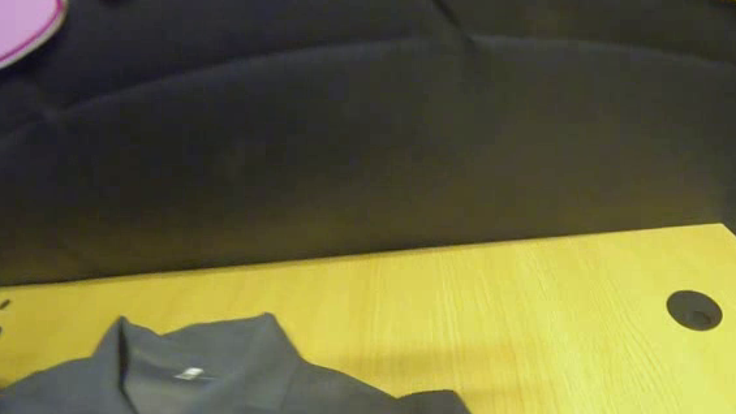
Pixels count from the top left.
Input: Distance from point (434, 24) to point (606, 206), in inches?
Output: 10.1
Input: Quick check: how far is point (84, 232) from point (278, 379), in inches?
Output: 11.6
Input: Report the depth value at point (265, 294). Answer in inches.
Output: 15.3
